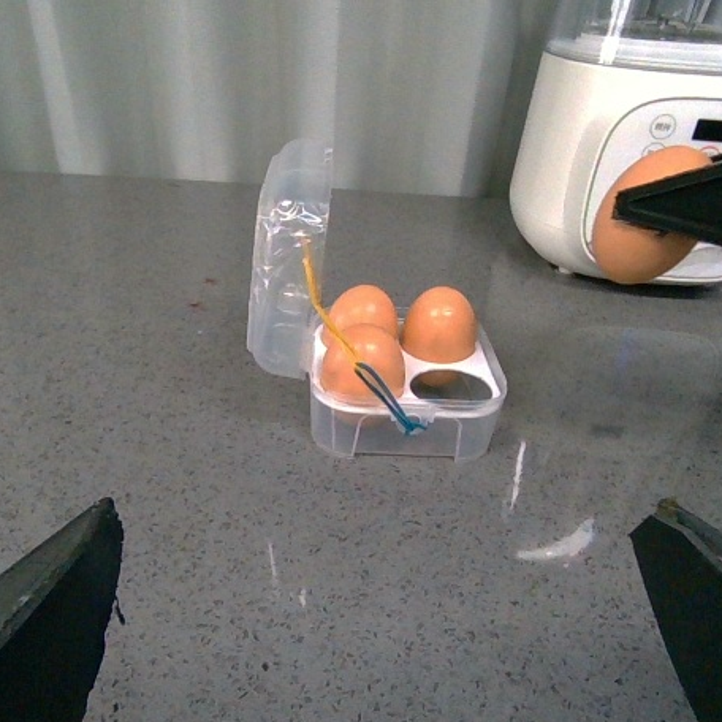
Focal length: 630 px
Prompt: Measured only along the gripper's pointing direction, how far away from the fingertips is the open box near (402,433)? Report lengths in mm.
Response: Estimated 183 millimeters.

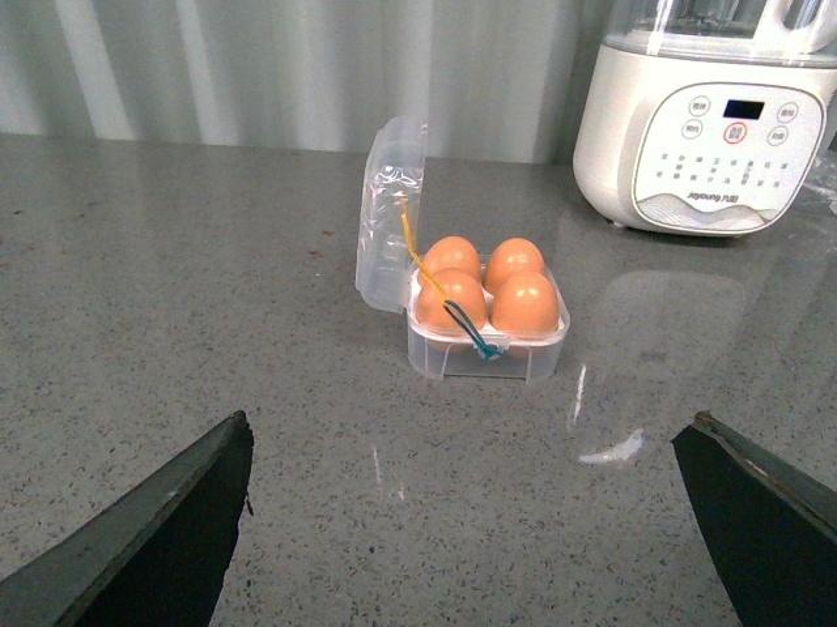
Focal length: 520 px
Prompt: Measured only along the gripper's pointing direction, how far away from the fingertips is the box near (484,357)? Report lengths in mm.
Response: Estimated 181 millimeters.

